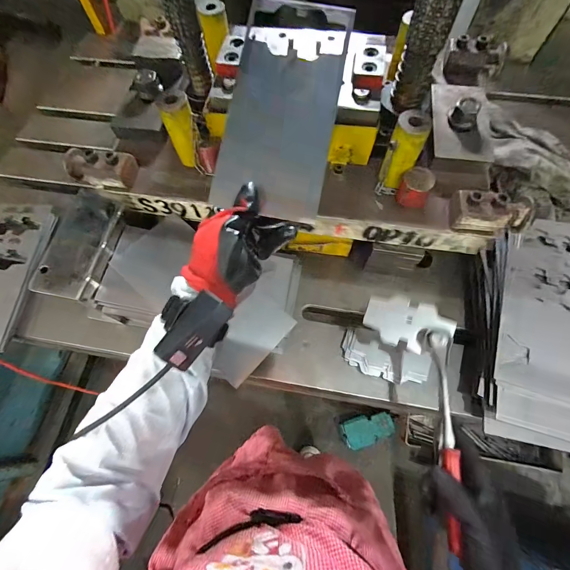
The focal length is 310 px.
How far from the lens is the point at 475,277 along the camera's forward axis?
49.3 centimetres

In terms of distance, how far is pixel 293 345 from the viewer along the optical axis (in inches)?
19.55

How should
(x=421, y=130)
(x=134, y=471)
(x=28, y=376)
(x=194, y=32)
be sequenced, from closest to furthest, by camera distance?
(x=134, y=471), (x=421, y=130), (x=194, y=32), (x=28, y=376)

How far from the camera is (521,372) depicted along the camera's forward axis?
1.332 feet

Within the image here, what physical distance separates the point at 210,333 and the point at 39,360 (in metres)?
1.314

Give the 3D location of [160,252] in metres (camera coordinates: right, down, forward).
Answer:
(-0.189, -0.049, 0.470)

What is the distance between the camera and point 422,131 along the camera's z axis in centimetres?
36.3

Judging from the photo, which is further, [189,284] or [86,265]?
[86,265]

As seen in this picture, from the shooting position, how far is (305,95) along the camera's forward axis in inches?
14.45

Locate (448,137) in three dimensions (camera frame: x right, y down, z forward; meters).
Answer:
(0.235, -0.212, 0.444)

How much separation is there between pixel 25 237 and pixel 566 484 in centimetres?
207.5

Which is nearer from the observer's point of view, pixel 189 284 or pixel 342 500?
pixel 189 284

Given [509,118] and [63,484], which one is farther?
[509,118]

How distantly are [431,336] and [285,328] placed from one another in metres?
0.186

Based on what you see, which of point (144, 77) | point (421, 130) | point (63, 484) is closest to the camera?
point (63, 484)

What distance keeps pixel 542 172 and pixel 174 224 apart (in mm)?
635

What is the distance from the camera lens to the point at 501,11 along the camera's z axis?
656 millimetres

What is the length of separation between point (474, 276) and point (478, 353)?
0.402 ft

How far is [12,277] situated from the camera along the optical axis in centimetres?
57.1

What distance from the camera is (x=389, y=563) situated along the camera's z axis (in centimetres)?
36.8

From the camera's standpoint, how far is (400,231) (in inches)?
16.95

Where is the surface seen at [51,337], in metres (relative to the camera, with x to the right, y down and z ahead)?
(-0.420, 0.094, 0.555)

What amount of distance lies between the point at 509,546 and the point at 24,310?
0.707 meters
